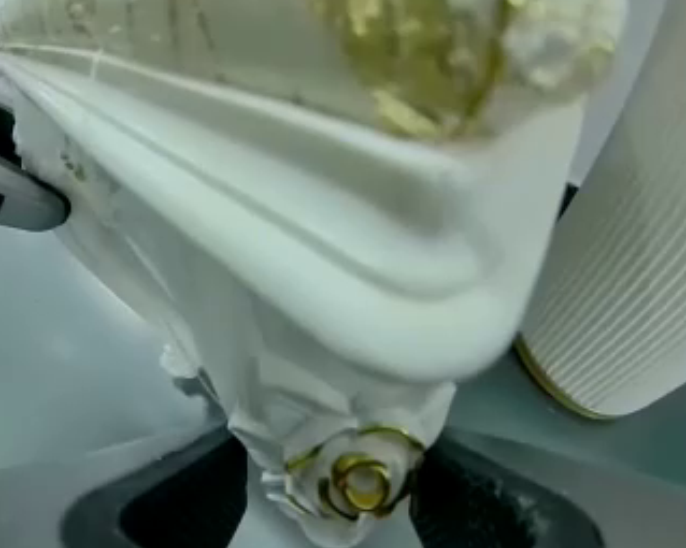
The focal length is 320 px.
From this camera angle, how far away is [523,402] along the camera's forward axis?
1.311ft

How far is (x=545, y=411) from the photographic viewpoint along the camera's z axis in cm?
39.4

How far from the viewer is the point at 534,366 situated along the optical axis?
399 mm

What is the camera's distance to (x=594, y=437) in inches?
14.60

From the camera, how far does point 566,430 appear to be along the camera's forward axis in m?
0.381

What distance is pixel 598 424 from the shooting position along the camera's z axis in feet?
1.237

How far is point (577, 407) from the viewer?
36.8 centimetres

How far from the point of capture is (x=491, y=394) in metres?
0.408

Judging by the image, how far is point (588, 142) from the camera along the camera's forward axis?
55.9 cm
